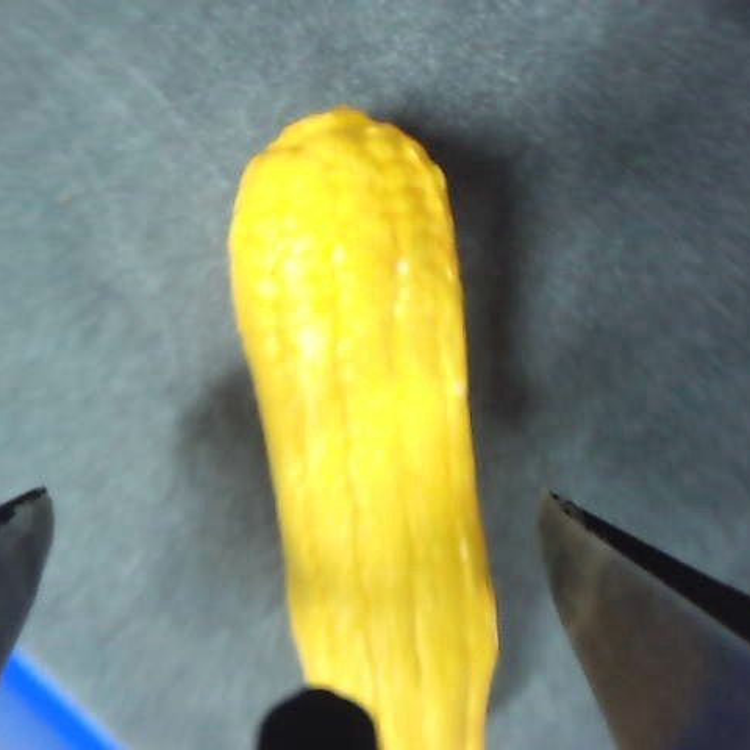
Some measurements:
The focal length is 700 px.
(1) Up or down from the gripper's aim in the wrist cam: how far to the blue strip at [49, 688] in inches?
Solution: Looks like 2.6 inches down.
(2) The corn at [367, 424] — how much sideways and how much up or down to line up in inches?
Solution: 0.3 inches to the right and 0.9 inches up to line up with the corn at [367, 424].
(3) How far must I translate sideways so my jaws align with the blue strip at [49, 688] in inches?
Solution: 2.6 inches to the left, more or less.
